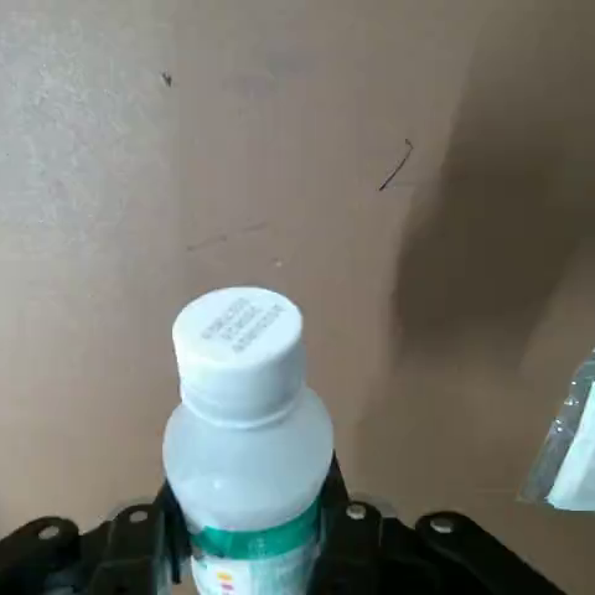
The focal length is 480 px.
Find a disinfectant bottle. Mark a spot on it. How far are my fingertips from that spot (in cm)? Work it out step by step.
Where the fingertips would meet: at (261, 467), depth ≈ 15.6 cm
Disinfectant bottle: at (249, 433), depth ≈ 10.4 cm
Ahead = object depth − fingertip depth = 10.4 − 15.6 = -5.2 cm
Right of the fingertips ≈ 0.0 cm
Down from the fingertips ≈ -2.6 cm
Distance = √(ahead² + right² + down²) = √((-5.2)² + 0.0² + (-2.6)²) = 5.8 cm
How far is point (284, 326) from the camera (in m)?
0.103
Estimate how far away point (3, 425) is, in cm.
29.9
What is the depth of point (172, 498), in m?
0.116
